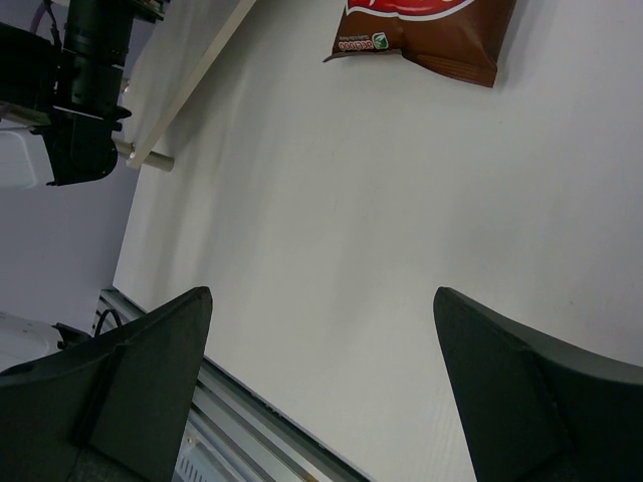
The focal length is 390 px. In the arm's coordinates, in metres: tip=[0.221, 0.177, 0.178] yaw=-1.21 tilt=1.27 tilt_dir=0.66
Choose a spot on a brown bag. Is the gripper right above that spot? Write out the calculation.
Brown bag: pixel (454, 37)
Spot straight below the gripper: (491, 322)
Error right in the picture ≈ 0.016 m, after correcting for the viewing angle (in raw pixels, the point is left of the landing spot)
Error up in the picture ≈ 0.197 m
Picture right, in the arm's axes = (cos(yaw), sin(yaw)) = (cos(-1.21), sin(-1.21)) = (0.353, -0.936)
Picture up, in the arm's axes = (-sin(yaw), cos(yaw)) = (0.936, 0.353)
Move = error right × picture right + error up × picture up = 0.016 × (0.353, -0.936) + 0.197 × (0.936, 0.353) = (0.190, 0.055) m
Target = tip + move = (0.221, 0.177) + (0.190, 0.055) = (0.411, 0.232) m
Length of the move = √(0.190² + 0.055²) = 0.198 m
Lined up (within 0.02 m)? 0.198 ≥ 0.02, so no
